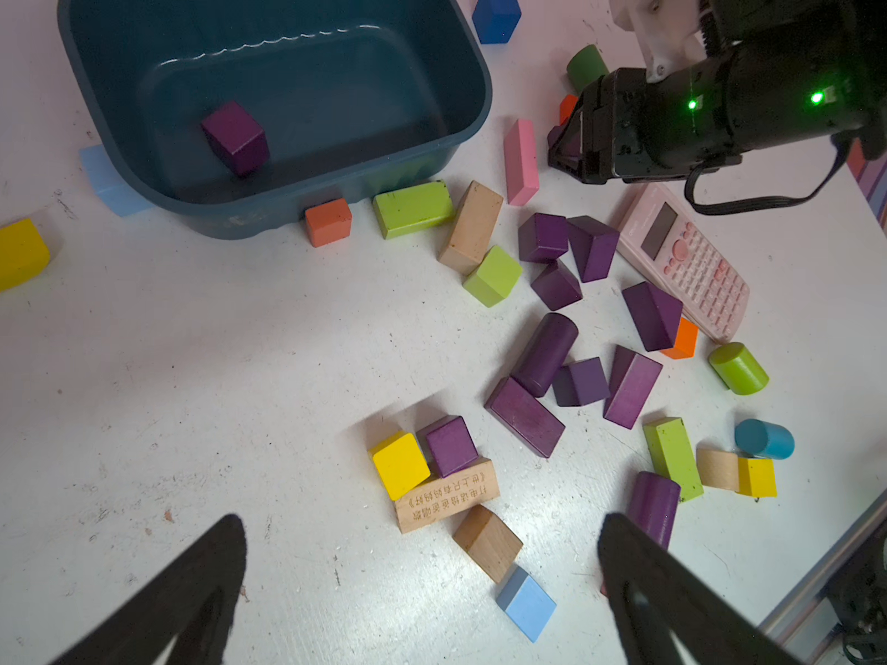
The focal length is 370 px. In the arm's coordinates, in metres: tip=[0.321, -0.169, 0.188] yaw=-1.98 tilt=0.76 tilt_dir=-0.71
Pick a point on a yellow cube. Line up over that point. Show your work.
Yellow cube: pixel (399, 463)
Going straight down, the gripper lands at: (356, 469)
Offset right in the image ≈ 0.025 m
Offset up in the image ≈ 0.006 m
Image right, in the arm's axes = (cos(yaw), sin(yaw)) = (cos(-1.98), sin(-1.98)) = (-0.398, -0.917)
Image up, in the arm's axes = (-sin(yaw), cos(yaw)) = (0.917, -0.398)
Move = offset right · image right + offset up · image up = 0.025 · (-0.398, -0.917) + 0.006 · (0.917, -0.398) = (-0.004, -0.025) m
Target = tip + move = (0.321, -0.169) + (-0.004, -0.025) = (0.317, -0.194) m
Length of the move = √((-0.004)² + (-0.025)²) = 0.025 m
Lined up to begin with (within 0.02 m)? 0.025 ≥ 0.02, so no
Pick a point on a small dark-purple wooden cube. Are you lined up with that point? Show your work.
Small dark-purple wooden cube: pixel (581, 386)
Going straight down, the gripper lands at: (356, 469)
Offset right in the image ≈ 0.161 m
Offset up in the image ≈ 0.053 m
Image right, in the arm's axes = (cos(yaw), sin(yaw)) = (cos(-1.98), sin(-1.98)) = (-0.398, -0.917)
Image up, in the arm's axes = (-sin(yaw), cos(yaw)) = (0.917, -0.398)
Move = offset right · image right + offset up · image up = 0.161 · (-0.398, -0.917) + 0.053 · (0.917, -0.398) = (-0.015, -0.169) m
Target = tip + move = (0.321, -0.169) + (-0.015, -0.169) = (0.306, -0.338) m
Length of the move = √((-0.015)² + (-0.169)²) = 0.170 m
Lined up (within 0.02 m)? 0.170 ≥ 0.02, so no
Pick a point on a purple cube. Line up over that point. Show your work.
Purple cube: pixel (233, 130)
Going straight down, the gripper lands at: (356, 469)
Offset right in the image ≈ -0.091 m
Offset up in the image ≈ 0.206 m
Image right, in the arm's axes = (cos(yaw), sin(yaw)) = (cos(-1.98), sin(-1.98)) = (-0.398, -0.917)
Image up, in the arm's axes = (-sin(yaw), cos(yaw)) = (0.917, -0.398)
Move = offset right · image right + offset up · image up = -0.091 · (-0.398, -0.917) + 0.206 · (0.917, -0.398) = (0.225, 0.001) m
Target = tip + move = (0.321, -0.169) + (0.225, 0.001) = (0.546, -0.168) m
Length of the move = √(0.225² + 0.001²) = 0.225 m
Lined up to begin with (within 0.02 m)? 0.225 ≥ 0.02, so no
